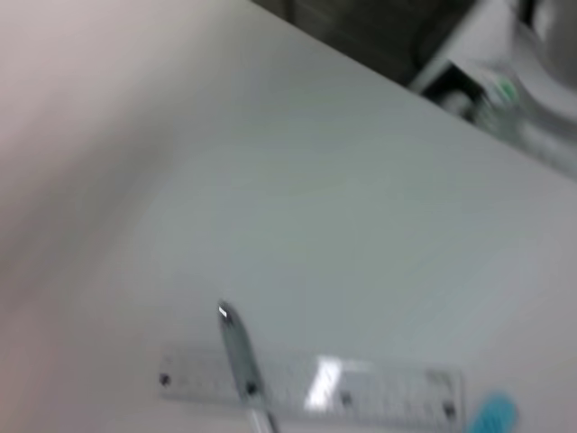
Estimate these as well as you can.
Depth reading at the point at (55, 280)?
37.0 centimeters.

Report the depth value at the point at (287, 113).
34.1 centimeters.

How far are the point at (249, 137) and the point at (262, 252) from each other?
7.5 centimeters.

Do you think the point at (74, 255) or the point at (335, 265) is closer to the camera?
The point at (335, 265).

